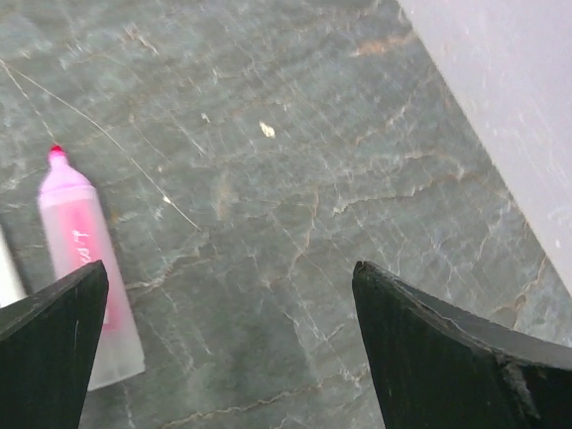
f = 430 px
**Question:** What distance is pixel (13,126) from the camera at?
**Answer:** 7 inches.

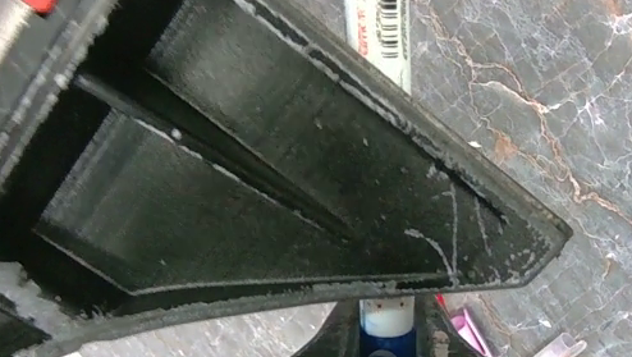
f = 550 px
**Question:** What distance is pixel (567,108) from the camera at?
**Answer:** 10 inches.

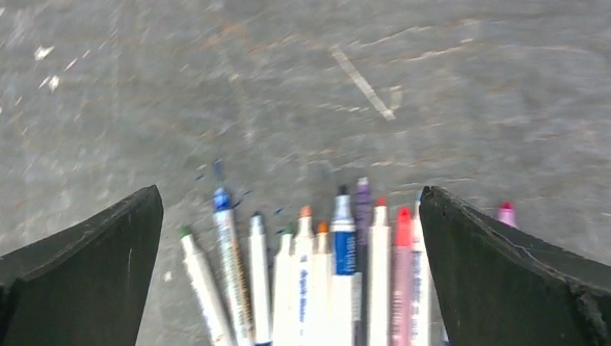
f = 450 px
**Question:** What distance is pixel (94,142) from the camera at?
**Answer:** 12 inches.

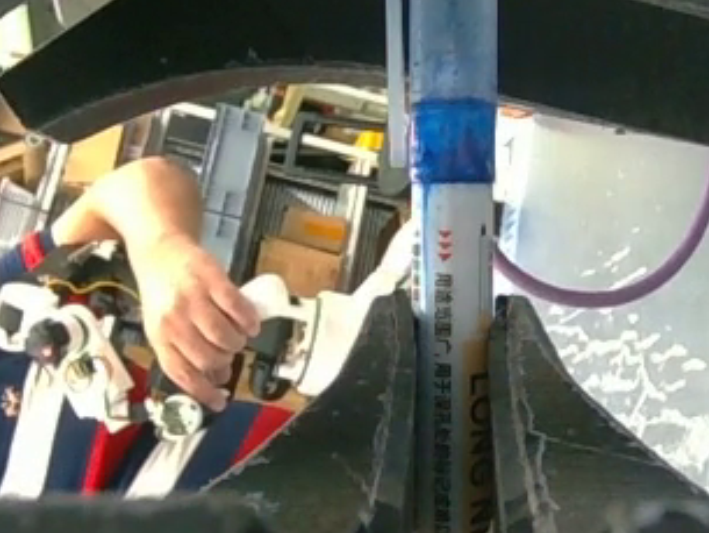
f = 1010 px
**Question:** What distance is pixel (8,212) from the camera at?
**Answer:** 135 inches.

